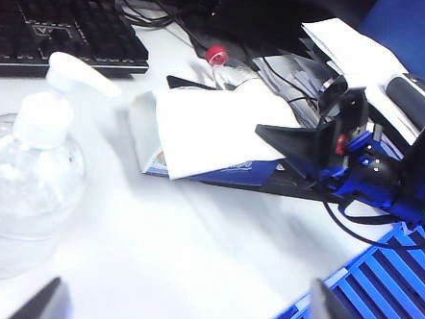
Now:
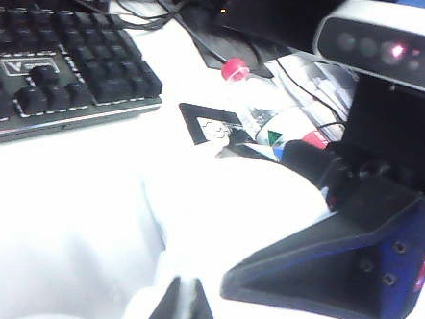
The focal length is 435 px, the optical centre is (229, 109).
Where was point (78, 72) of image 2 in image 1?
[85, 39]
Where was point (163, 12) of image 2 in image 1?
[165, 14]
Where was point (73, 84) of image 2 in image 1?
[79, 42]
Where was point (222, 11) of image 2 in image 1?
[213, 13]
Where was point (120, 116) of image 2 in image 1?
[115, 72]
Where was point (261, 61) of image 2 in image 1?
[249, 57]
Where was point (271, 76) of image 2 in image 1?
[257, 69]
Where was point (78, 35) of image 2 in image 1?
[88, 14]
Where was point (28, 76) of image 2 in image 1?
[49, 36]
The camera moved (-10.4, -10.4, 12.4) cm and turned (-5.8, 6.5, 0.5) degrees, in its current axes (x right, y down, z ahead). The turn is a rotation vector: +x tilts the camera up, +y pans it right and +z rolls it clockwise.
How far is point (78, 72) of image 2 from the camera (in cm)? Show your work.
Match in image 1: (85, 39)
Lens distortion: small
With the camera's turn undone = (85, 39) rotated by (5.8, -6.5, -0.5) degrees = (23, -10)
Parallax in y = -10 − 72 = -82 px
Pixels from centre = -10 − 109 = -119 px
Depth = (focal length × move down − pixels from centre × move ahead) / parallax = (435 × (-10.4) − (-119) × 12.4) / (-82) = (-4524 − (-1475.6)) / (-82) = -3048.4 / (-82) = 37.2 cm
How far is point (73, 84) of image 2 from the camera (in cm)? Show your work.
Match in image 1: (79, 42)
Lens distortion: small
With the camera's turn undone = (79, 42) rotated by (5.8, -6.5, -0.5) degrees = (16, -7)
Parallax in y = -7 − 84 = -91 px
Pixels from centre = -7 − 109 = -116 px
Depth = (focal length × move down − pixels from centre × move ahead) / parallax = (435 × (-10.4) − (-116) × 12.4) / (-91) = (-4524 − (-1438.4)) / (-91) = -3085.6 / (-91) = 33.9 cm
